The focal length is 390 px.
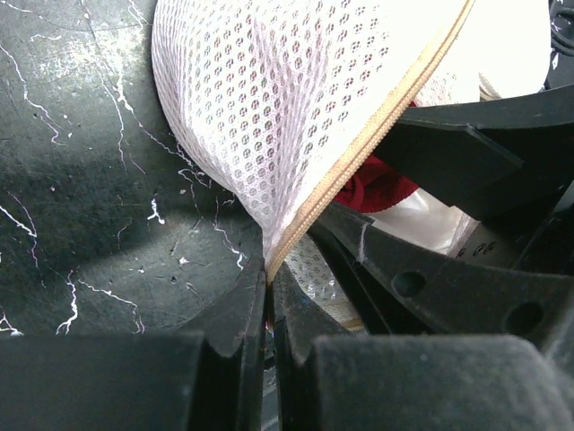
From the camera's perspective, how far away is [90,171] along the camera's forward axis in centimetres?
20.3

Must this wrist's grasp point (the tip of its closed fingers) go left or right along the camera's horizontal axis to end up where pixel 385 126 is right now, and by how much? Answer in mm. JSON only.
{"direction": "right", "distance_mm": 33}

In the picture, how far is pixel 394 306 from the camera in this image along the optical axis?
0.128 metres

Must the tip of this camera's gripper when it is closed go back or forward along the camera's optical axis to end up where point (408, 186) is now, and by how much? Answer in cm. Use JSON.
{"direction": "forward", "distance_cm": 4.9}

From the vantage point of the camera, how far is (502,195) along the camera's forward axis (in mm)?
144

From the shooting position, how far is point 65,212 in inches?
7.95

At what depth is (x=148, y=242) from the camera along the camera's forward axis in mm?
225

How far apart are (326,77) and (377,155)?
7.0cm

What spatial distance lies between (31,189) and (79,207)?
0.024m

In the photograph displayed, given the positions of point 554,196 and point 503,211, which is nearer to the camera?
point 554,196

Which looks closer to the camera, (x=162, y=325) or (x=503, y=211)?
(x=503, y=211)

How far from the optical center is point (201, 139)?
15.3 cm

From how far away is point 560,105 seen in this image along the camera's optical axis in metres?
0.111

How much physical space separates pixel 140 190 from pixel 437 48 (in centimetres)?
17.0

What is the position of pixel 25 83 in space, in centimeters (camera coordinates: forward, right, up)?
(18.2, -12.7, 6.4)

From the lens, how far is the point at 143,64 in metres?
0.205

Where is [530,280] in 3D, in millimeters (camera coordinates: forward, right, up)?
(79, 49, -13)

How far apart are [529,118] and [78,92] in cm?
19.7

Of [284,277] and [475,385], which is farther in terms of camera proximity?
[284,277]

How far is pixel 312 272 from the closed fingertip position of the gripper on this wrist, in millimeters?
126

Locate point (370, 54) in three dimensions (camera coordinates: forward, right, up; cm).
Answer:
(10.7, 2.3, 4.4)

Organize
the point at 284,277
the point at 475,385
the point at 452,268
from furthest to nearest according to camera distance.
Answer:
the point at 284,277 > the point at 452,268 > the point at 475,385

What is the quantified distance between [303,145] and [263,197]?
35 millimetres

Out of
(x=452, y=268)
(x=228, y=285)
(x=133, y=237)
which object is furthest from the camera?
(x=228, y=285)

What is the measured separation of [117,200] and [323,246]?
123 mm

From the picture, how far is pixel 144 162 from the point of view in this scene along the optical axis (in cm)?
21.5

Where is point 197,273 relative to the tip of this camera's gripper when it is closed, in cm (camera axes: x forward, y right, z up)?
(9.4, -4.9, -1.7)
